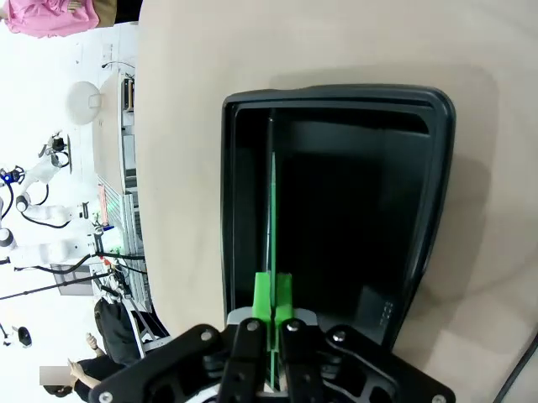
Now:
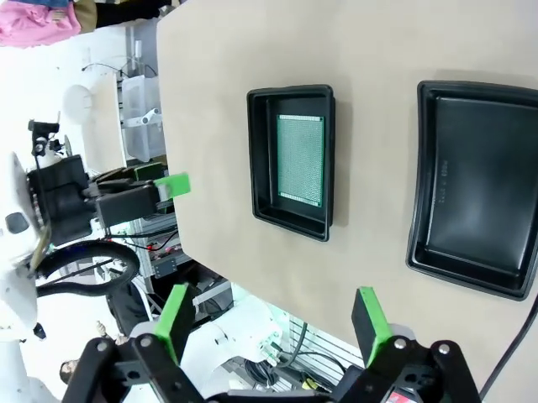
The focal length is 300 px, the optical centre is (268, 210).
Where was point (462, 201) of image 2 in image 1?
out of view
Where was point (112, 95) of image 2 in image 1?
[116, 96]
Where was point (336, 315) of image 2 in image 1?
out of view
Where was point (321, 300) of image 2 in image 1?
out of view
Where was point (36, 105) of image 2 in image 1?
[50, 98]
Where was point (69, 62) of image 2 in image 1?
[89, 57]
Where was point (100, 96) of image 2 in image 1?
[108, 97]
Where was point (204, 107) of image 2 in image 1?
[175, 123]
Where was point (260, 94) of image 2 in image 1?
[248, 103]
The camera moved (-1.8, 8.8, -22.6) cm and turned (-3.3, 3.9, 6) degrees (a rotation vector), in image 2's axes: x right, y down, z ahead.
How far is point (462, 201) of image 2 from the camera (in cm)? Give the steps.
Match in image 1: out of view, so can't triangulate
Estimated depth ~ 25.9 cm
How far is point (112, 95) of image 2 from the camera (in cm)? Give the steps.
Match in image 1: (116, 96)
Lens distortion: too large to triangulate
Estimated depth ~ 134.2 cm
